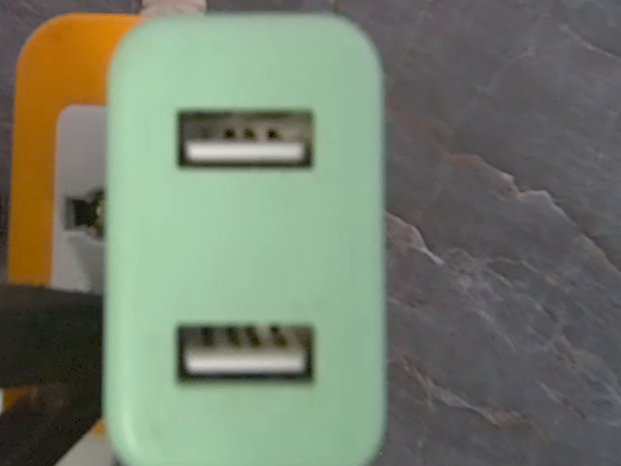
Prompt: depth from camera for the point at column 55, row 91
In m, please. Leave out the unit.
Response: 0.095

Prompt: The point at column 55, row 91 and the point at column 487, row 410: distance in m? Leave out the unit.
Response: 0.105

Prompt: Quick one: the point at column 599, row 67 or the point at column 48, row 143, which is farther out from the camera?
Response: point at column 599, row 67

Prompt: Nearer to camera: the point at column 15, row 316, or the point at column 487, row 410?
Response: point at column 15, row 316

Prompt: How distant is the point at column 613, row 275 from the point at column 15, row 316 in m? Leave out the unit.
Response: 0.122

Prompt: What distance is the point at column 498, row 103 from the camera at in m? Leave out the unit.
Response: 0.140

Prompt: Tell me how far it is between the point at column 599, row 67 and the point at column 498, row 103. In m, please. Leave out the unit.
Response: 0.023

